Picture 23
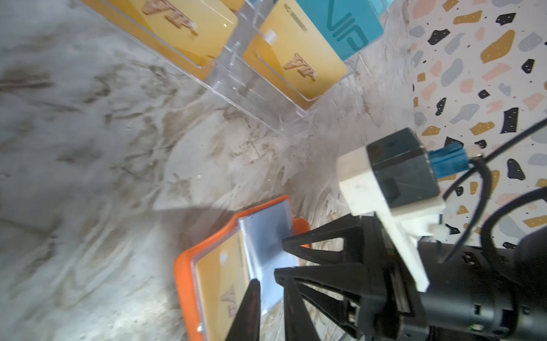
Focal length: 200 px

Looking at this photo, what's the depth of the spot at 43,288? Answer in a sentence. The spot at 43,288 appears at a camera distance of 11.1 cm.
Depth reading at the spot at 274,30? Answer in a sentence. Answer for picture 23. The depth at the spot at 274,30 is 16.0 cm.
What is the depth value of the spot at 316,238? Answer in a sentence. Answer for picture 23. In camera coordinates, the spot at 316,238 has a depth of 18.8 cm.
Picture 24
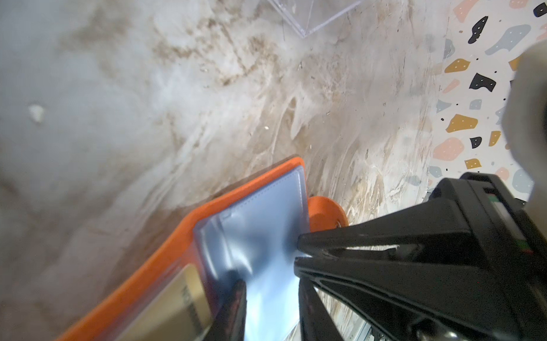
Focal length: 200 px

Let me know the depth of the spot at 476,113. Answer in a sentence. In camera coordinates, the spot at 476,113 has a depth of 46.8 cm.
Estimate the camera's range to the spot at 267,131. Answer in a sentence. The spot at 267,131 lies at roughly 10.2 cm from the camera.
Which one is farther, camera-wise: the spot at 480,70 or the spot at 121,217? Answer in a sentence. When the spot at 480,70 and the spot at 121,217 are compared by camera distance, the farther is the spot at 480,70.
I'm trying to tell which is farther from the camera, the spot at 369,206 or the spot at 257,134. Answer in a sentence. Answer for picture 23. Comparing the spot at 369,206 with the spot at 257,134, the object at greater depth is the spot at 257,134.
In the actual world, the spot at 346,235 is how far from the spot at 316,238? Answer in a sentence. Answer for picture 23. The spot at 346,235 and the spot at 316,238 are 2.7 cm apart.
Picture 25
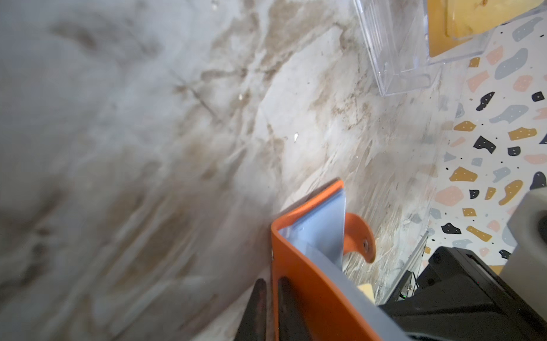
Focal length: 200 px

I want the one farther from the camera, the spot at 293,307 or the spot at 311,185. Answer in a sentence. Comparing the spot at 311,185 and the spot at 293,307, the more distant object is the spot at 311,185.
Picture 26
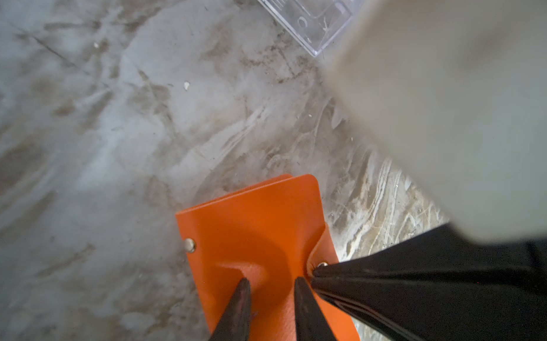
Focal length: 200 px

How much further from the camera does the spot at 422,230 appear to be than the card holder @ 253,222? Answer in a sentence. Relative to the camera, the spot at 422,230 is deeper than the card holder @ 253,222 by 8.9 cm.
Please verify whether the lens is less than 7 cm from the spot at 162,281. no
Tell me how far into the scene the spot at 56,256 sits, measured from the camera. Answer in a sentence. In camera coordinates, the spot at 56,256 has a depth of 7.4 cm.
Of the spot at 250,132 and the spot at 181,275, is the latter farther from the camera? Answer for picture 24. no
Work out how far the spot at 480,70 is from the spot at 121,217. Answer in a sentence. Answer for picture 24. The 3D distance between the spot at 480,70 and the spot at 121,217 comes to 66.9 cm.
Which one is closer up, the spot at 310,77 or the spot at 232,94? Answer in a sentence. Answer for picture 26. Between the spot at 232,94 and the spot at 310,77, the nearer to the camera turns out to be the spot at 232,94.
